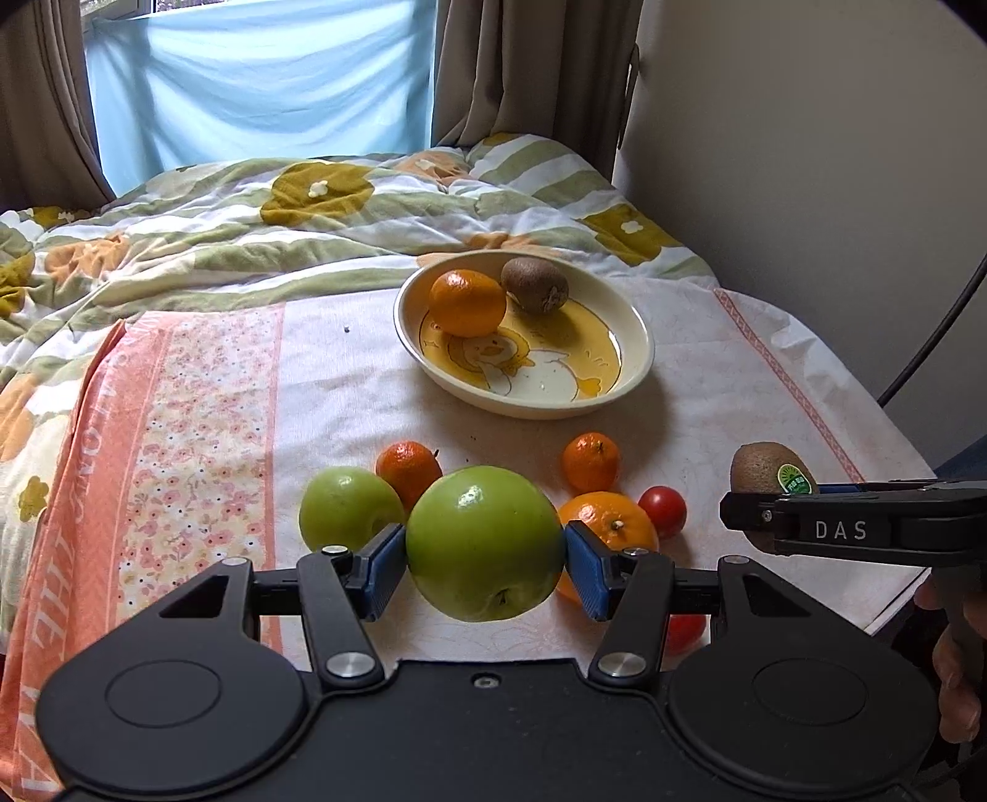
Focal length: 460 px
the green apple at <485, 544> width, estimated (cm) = 4.7
